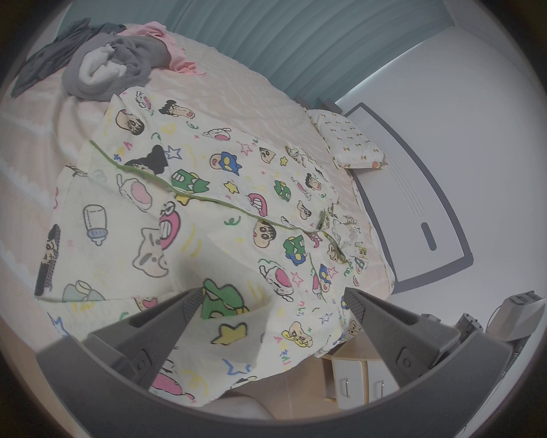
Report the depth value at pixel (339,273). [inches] 10.5in, roughly.
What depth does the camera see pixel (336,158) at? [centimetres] Roughly 75.2cm.
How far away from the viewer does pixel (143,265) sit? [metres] Depth: 0.093m.
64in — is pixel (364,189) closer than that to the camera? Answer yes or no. yes
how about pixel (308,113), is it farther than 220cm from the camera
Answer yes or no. no
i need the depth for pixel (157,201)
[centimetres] The depth is 12.0cm.
